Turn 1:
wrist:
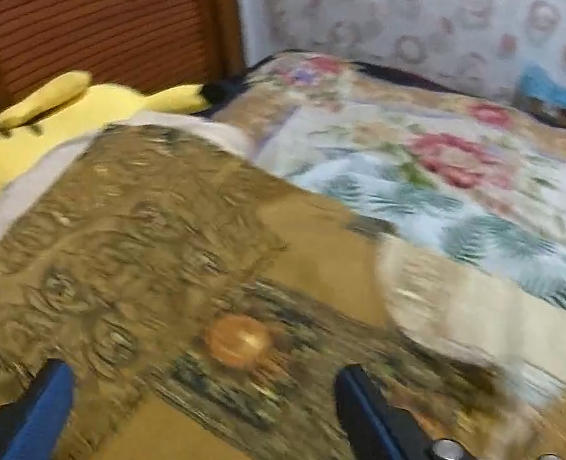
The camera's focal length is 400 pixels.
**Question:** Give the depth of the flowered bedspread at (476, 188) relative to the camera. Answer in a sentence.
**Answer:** The flowered bedspread at (476, 188) sits 772 millimetres from the camera.

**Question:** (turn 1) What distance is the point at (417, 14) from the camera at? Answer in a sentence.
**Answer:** The point at (417, 14) appears at a camera distance of 1592 millimetres.

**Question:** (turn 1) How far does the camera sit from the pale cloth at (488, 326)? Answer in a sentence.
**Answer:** The depth of the pale cloth at (488, 326) is 201 millimetres.

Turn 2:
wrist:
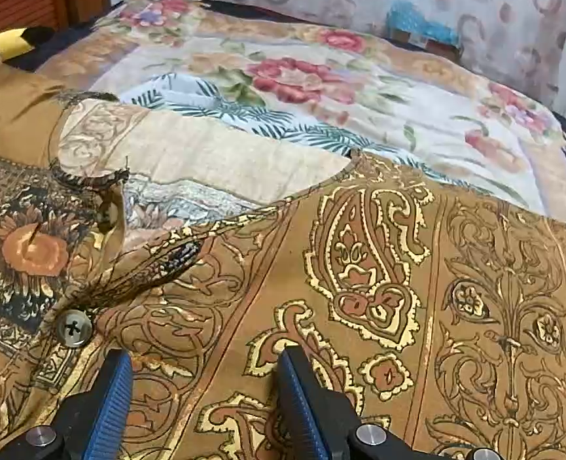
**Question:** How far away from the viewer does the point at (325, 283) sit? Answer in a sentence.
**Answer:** The point at (325, 283) lies at roughly 149 millimetres from the camera.

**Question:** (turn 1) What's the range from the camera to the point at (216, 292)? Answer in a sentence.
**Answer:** From the lens, the point at (216, 292) is about 219 millimetres away.

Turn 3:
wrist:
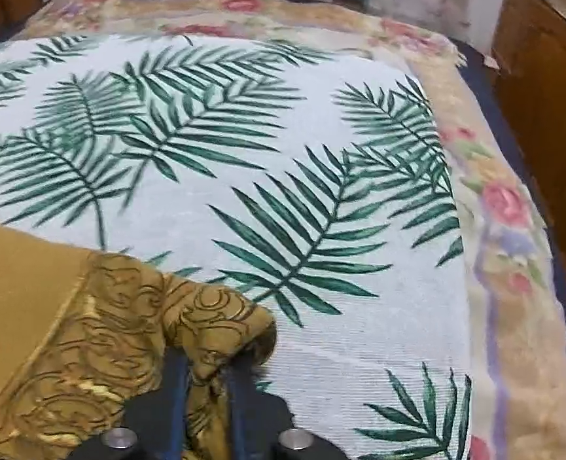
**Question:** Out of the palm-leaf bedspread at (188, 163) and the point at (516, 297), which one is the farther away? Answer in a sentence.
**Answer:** Between the point at (516, 297) and the palm-leaf bedspread at (188, 163), the one that lies farther from the camera is the point at (516, 297).

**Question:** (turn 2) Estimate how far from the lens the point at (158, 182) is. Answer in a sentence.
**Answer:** The range from the camera to the point at (158, 182) is 175 millimetres.

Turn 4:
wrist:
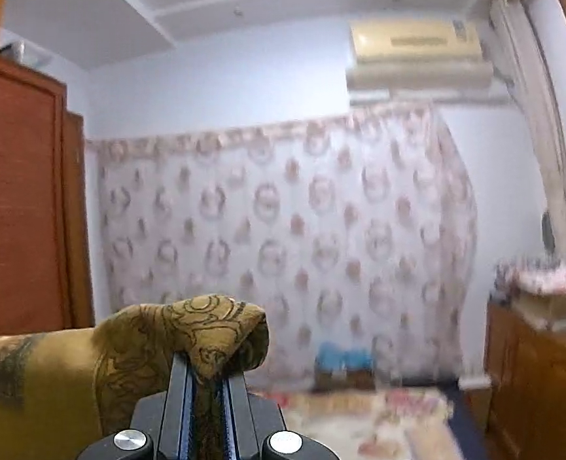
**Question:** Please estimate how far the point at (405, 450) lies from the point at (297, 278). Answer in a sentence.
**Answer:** Going straight from the point at (405, 450) to the point at (297, 278) covers 1296 millimetres.

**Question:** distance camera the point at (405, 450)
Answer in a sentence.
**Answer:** The distance between the lens and the point at (405, 450) is 1134 millimetres.

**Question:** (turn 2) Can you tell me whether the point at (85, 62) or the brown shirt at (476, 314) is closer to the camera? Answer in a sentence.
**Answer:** Between the point at (85, 62) and the brown shirt at (476, 314), the one closer to the camera is the brown shirt at (476, 314).

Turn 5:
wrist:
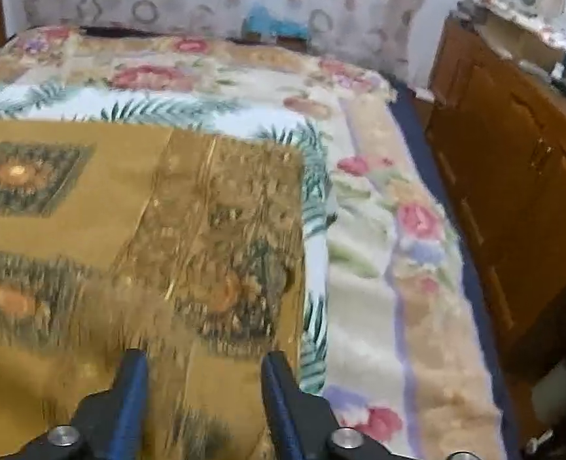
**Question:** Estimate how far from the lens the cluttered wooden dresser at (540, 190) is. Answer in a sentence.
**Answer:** The camera is separated from the cluttered wooden dresser at (540, 190) by 1110 millimetres.

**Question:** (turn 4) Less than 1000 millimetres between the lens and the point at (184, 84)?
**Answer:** no

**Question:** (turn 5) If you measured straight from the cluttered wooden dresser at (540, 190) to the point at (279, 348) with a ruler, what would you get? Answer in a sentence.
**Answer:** distance from the cluttered wooden dresser at (540, 190) to the point at (279, 348) is roughly 1253 millimetres

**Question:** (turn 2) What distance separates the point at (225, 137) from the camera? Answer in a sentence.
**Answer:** Looking through the camera, the point at (225, 137) is about 204 millimetres away.

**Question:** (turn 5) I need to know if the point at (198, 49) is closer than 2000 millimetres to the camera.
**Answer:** yes

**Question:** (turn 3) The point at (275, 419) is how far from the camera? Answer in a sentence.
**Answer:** The point at (275, 419) appears at a camera distance of 87 millimetres.

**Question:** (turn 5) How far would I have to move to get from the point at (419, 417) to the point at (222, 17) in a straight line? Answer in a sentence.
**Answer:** distance from the point at (419, 417) to the point at (222, 17) is roughly 2016 millimetres

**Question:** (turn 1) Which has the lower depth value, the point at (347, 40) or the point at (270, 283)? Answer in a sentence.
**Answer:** Comparing the point at (347, 40) with the point at (270, 283), the nearer to the camera is the point at (270, 283).

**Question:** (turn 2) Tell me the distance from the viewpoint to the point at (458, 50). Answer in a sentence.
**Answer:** The photo places the point at (458, 50) at a depth of 1467 millimetres.

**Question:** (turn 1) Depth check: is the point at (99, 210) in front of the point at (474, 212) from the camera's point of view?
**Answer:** yes

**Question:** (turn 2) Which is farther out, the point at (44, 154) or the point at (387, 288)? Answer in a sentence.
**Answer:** Of the point at (44, 154) and the point at (387, 288), the more remote from the camera is the point at (44, 154).

